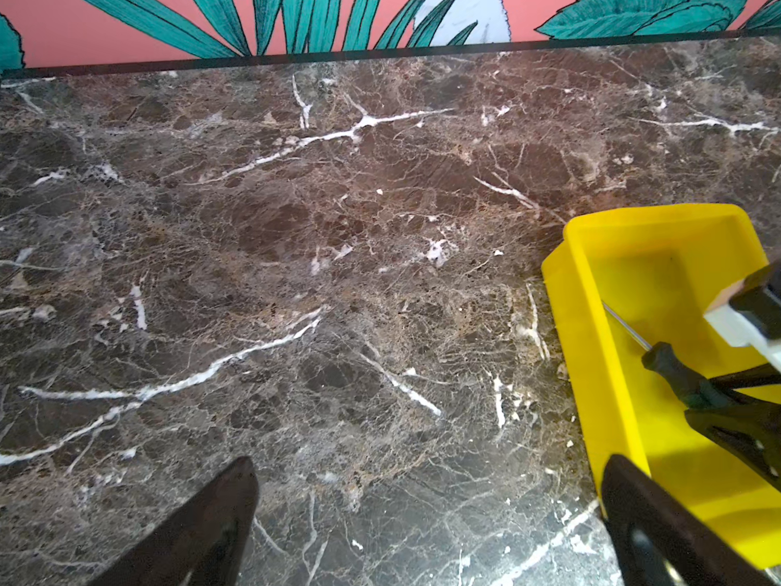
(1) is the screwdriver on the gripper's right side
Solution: yep
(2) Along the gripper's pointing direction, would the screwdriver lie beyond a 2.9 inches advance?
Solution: yep
